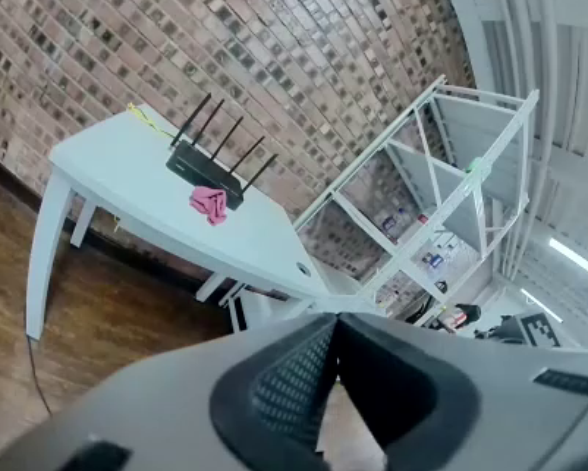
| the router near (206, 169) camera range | 0.65 m |
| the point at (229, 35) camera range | 0.67 m |
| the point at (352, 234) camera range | 1.56 m |
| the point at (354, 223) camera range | 1.51 m |
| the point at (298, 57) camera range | 0.79 m |
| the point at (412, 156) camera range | 0.99 m |
